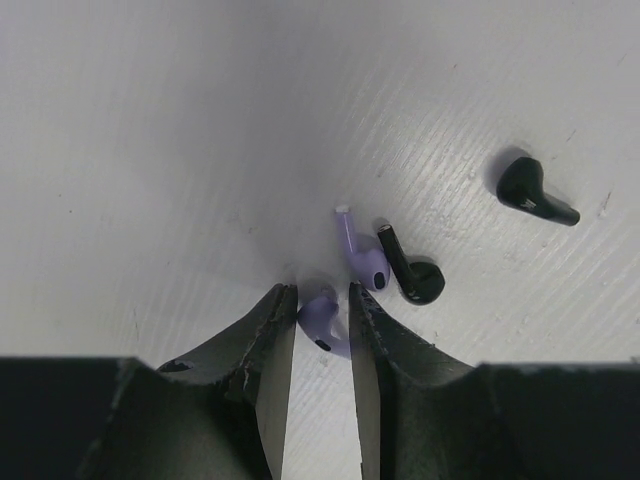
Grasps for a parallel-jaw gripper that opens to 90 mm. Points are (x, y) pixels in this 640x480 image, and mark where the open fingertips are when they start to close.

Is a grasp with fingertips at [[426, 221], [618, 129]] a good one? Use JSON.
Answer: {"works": true}

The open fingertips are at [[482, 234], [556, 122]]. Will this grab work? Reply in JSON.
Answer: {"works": true}

